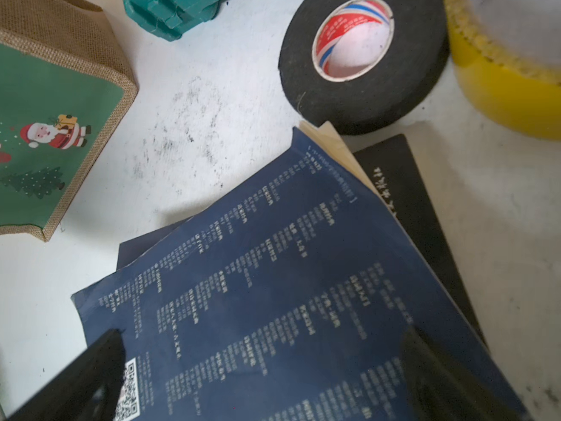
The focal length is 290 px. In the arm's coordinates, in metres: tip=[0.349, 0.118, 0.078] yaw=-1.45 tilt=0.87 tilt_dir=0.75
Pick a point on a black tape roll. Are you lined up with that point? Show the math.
Black tape roll: pixel (366, 102)
Where the gripper would land, going straight down: (302, 325)
Gap right in the picture: about 0.027 m
Gap up in the picture: about 0.097 m
Picture right, in the arm's axes = (cos(yaw), sin(yaw)) = (cos(-1.45), sin(-1.45)) = (0.121, -0.993)
Picture up, in the arm's axes = (-sin(yaw), cos(yaw)) = (0.993, 0.121)
Move = gap right * picture right + gap up * picture up = 0.027 * (0.121, -0.993) + 0.097 * (0.993, 0.121) = (0.100, -0.015) m
Target = tip + move = (0.349, 0.118) + (0.100, -0.015) = (0.449, 0.103) m
Distance to move = sqrt(0.100^2 + (-0.015)^2) = 0.101 m
Lined up (within 0.02 m)? 0.101 >= 0.02, so no
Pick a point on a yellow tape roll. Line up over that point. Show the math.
Yellow tape roll: pixel (548, 100)
Where the gripper would land, going straight down: (302, 325)
Gap right in the picture: about 0.087 m
Gap up in the picture: about 0.074 m
Picture right, in the arm's axes = (cos(yaw), sin(yaw)) = (cos(-1.45), sin(-1.45)) = (0.121, -0.993)
Picture up, in the arm's axes = (-sin(yaw), cos(yaw)) = (0.993, 0.121)
Move = gap right * picture right + gap up * picture up = 0.087 * (0.121, -0.993) + 0.074 * (0.993, 0.121) = (0.084, -0.077) m
Target = tip + move = (0.349, 0.118) + (0.084, -0.077) = (0.433, 0.041) m
Distance to move = sqrt(0.084^2 + (-0.077)^2) = 0.114 m
Already lined up (within 0.02 m)? 0.114 >= 0.02, so no
